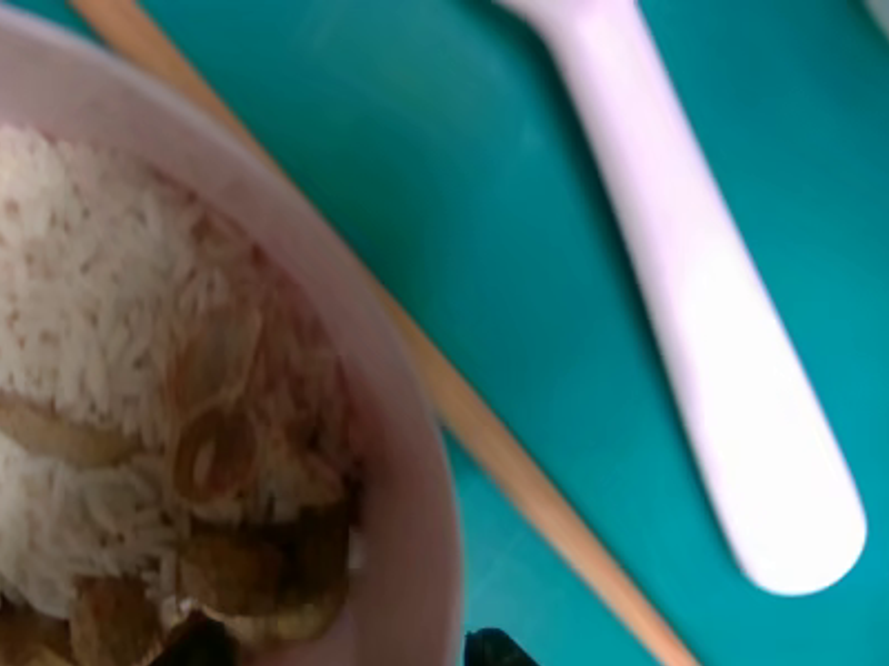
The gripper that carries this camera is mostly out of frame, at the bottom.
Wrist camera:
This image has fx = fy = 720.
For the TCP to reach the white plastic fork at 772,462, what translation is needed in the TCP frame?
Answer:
7.1 cm right; 1.1 cm up; 3.2 cm forward
